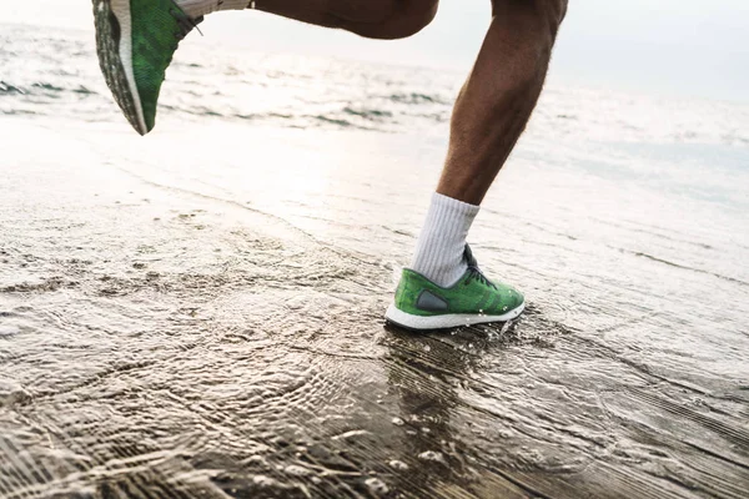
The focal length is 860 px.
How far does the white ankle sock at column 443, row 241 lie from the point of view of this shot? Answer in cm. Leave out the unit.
174.3
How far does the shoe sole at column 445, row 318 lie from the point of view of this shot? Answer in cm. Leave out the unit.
174.5
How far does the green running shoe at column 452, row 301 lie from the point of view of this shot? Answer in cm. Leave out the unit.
175.4
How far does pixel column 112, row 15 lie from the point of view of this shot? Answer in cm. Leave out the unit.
154.0
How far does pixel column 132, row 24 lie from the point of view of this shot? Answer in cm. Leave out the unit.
154.9
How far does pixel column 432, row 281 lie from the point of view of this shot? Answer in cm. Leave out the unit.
176.3
